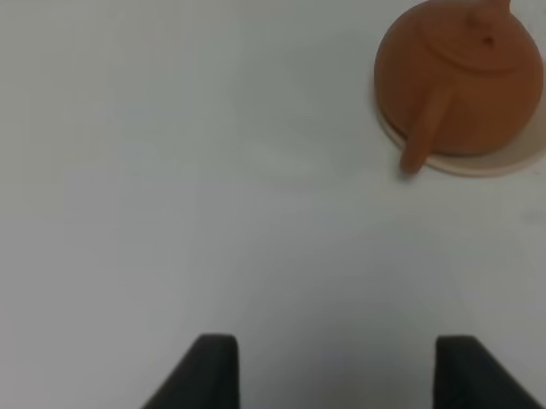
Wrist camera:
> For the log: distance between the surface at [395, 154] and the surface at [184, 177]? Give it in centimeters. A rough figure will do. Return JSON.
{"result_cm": 12}
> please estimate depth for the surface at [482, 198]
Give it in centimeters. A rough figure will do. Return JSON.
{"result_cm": 42}
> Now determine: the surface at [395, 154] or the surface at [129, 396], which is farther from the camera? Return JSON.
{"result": "surface at [395, 154]"}
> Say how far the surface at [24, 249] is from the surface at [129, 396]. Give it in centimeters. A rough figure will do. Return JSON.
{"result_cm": 9}
